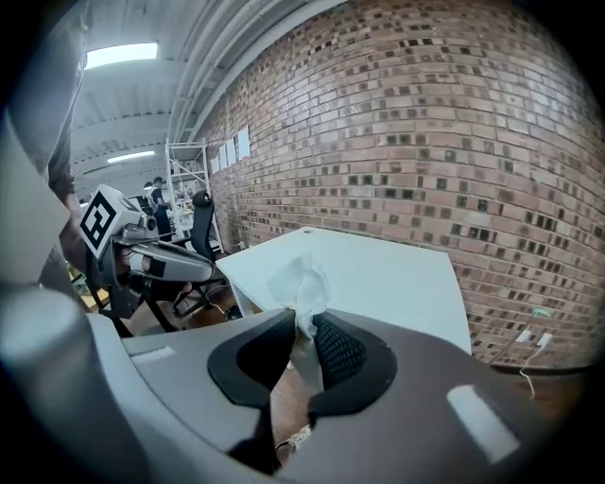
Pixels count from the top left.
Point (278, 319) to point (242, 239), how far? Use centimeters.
Around 180.9 centimeters, point to point.
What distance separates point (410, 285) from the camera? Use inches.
Looks like 13.6 inches.
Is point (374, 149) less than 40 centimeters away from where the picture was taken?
nope
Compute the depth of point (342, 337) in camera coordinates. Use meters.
About 0.066 meters from the camera.
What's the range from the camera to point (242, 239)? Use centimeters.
Its depth is about 172.0 centimeters.
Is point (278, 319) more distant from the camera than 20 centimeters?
nope
